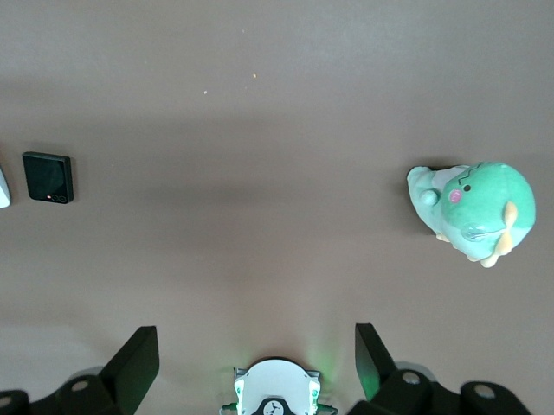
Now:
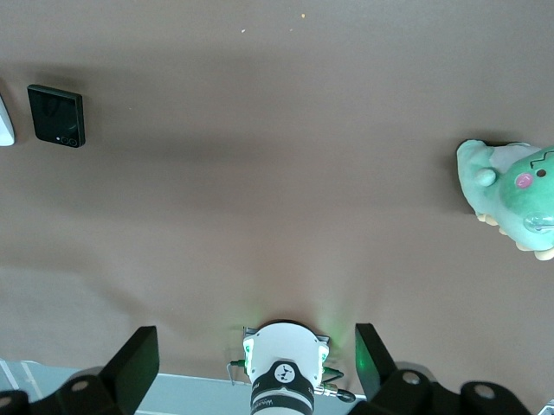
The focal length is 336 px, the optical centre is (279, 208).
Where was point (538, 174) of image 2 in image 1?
[465, 189]
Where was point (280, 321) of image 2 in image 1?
[269, 358]
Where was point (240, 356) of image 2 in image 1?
[232, 400]
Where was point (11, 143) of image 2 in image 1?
[7, 204]
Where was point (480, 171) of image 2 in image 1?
[423, 192]
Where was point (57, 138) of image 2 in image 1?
[48, 197]
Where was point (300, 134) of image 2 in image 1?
[265, 175]
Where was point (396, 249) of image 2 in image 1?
[369, 275]
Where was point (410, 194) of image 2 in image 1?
[373, 221]
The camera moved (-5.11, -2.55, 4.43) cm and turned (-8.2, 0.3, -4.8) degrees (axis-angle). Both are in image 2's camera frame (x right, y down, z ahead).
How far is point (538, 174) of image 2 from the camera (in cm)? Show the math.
In image 1: (465, 189)
Lens distortion: small
Without the rotation = (465, 189) rotated by (8.2, -0.3, 4.8) degrees = (468, 156)
Parallax in x = 468 - 538 = -70 px
Pixels from centre = 468 - 279 = 189 px
Depth = (focal length * move right - pixels from centre * move ahead) / parallax = (336 * (-5.11) - 189 * 4.43) / (-70) = (-1716.96 - 837.27) / (-70) = -2554.23 / (-70) = 36.5 cm
